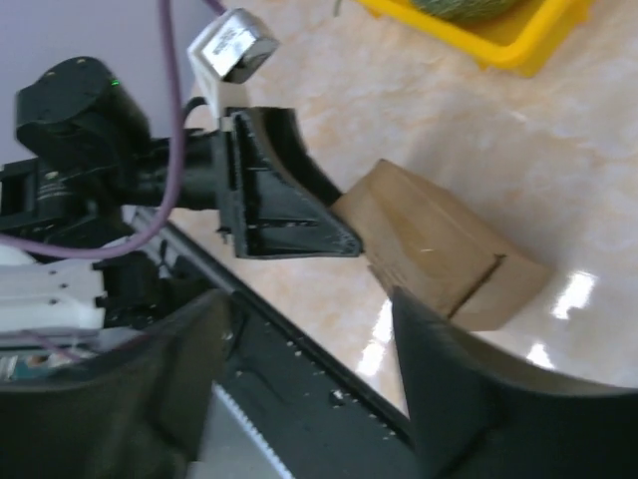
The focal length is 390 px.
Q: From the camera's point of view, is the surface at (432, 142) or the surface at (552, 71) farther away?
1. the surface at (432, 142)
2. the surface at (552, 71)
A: 1. the surface at (432, 142)
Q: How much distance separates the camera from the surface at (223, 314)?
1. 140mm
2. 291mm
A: 1. 140mm
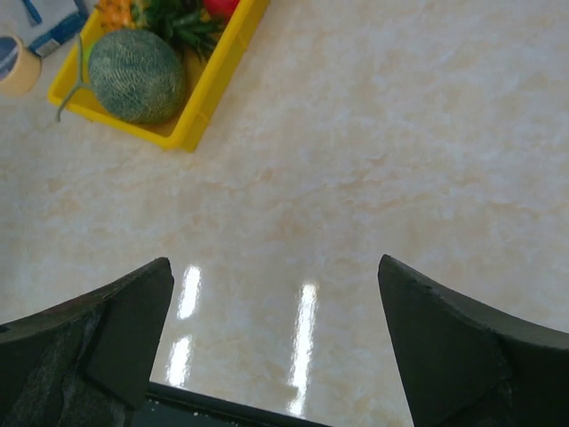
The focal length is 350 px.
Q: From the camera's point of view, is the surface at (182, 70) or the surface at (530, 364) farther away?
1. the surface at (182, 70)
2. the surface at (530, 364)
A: 1. the surface at (182, 70)
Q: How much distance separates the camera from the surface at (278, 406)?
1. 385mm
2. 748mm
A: 1. 385mm
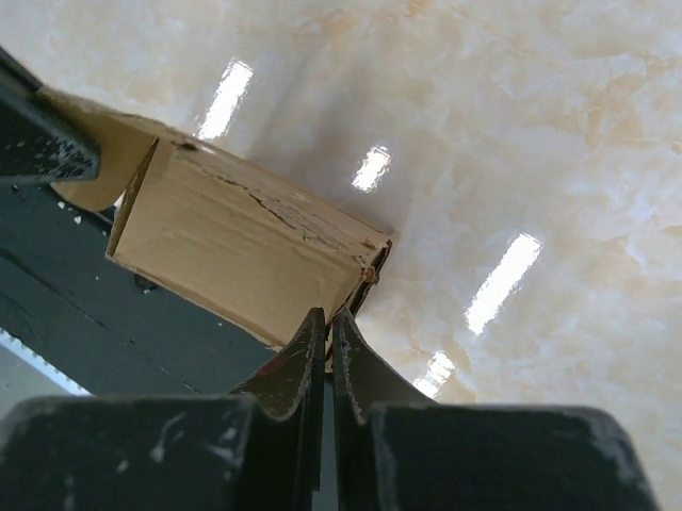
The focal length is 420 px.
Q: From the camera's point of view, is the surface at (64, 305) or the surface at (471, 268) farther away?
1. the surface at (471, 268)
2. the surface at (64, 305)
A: 2. the surface at (64, 305)
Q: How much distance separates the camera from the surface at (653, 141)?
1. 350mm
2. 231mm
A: 2. 231mm
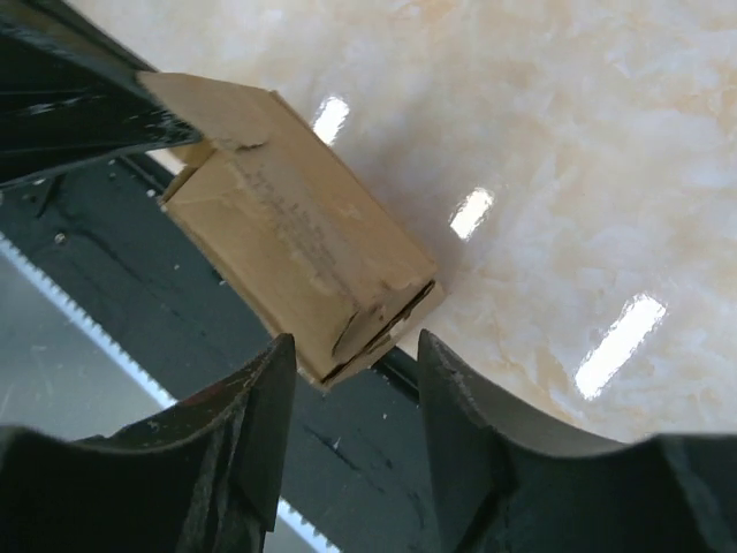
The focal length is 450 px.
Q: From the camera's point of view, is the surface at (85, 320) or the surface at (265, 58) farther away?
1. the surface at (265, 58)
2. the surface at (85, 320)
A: 2. the surface at (85, 320)
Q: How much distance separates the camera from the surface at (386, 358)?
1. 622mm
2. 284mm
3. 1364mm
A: 2. 284mm
